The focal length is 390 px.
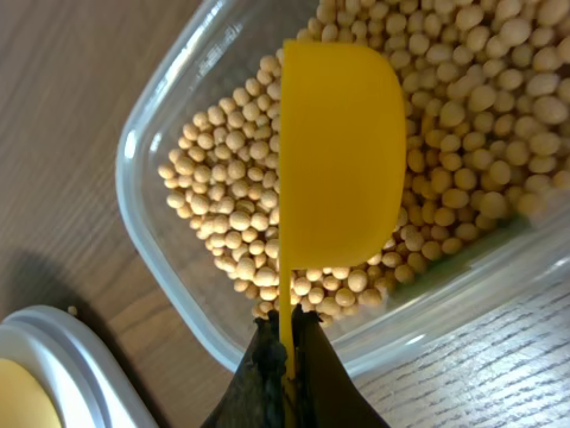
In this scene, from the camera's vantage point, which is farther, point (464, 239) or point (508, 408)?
point (508, 408)

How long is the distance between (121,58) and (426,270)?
0.691 feet

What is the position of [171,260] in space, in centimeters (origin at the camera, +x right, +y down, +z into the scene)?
(-4.4, 1.8, 14.7)

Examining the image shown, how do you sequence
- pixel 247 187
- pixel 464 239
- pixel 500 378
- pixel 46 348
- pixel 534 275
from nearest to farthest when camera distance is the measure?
1. pixel 534 275
2. pixel 464 239
3. pixel 247 187
4. pixel 500 378
5. pixel 46 348

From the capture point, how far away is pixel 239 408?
0.192 ft

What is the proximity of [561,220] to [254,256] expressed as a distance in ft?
0.323

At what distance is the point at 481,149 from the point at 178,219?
11.1 centimetres

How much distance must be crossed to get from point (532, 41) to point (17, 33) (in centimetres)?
31.4

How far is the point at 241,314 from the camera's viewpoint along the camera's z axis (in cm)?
14.8

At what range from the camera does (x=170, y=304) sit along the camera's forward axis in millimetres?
249

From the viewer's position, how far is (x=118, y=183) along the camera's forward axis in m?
0.142

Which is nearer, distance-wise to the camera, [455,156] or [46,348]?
[455,156]

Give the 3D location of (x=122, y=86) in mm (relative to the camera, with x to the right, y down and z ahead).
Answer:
(-99, -78, 232)

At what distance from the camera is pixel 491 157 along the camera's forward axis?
11.2 cm

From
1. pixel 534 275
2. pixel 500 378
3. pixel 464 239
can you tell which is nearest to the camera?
pixel 534 275

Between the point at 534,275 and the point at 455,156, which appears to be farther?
the point at 455,156

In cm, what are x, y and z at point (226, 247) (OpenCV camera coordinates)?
(-2.4, 1.4, 15.6)

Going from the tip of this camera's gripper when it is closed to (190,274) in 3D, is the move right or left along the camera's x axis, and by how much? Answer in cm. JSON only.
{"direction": "left", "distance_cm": 3.4}

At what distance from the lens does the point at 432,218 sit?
12.2 cm

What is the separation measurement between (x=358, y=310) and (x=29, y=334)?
245 mm

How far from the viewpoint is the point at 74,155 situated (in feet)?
0.861

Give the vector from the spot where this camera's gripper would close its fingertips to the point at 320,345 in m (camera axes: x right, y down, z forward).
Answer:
(0.009, -0.008, -0.017)

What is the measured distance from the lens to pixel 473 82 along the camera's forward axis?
0.113 metres

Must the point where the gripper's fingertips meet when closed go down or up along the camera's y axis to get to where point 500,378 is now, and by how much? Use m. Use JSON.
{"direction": "down", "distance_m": 0.038}

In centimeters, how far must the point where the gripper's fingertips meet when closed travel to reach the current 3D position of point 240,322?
5.3

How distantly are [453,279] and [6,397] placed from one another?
0.903 feet

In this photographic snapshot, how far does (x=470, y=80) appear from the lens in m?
0.113
